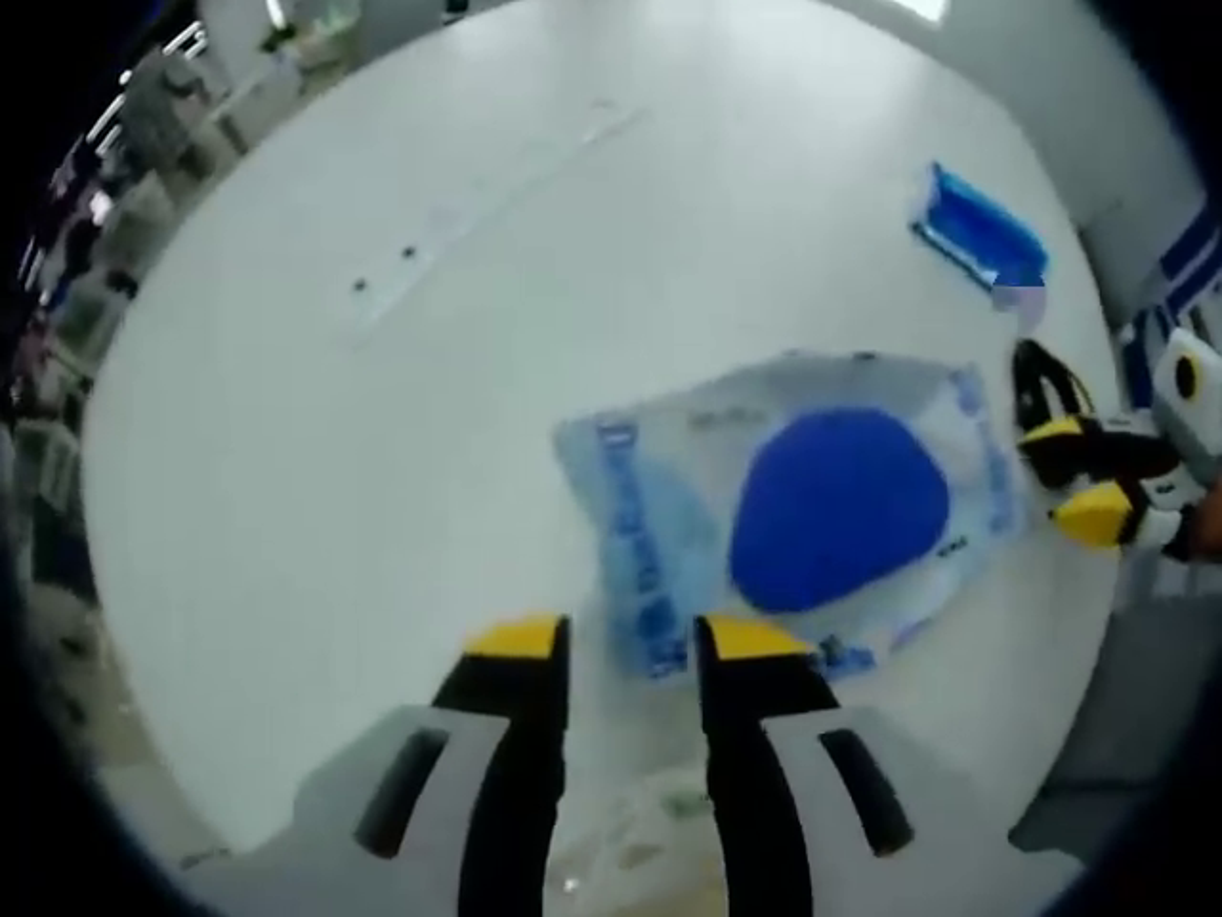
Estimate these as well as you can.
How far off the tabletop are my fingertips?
0.9 inches.
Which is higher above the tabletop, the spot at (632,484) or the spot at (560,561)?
The spot at (632,484).
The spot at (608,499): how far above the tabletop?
1.0 inches.
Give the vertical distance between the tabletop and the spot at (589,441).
1.1 inches.
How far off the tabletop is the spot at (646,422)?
0.6 inches.
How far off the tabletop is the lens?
6.1 inches.
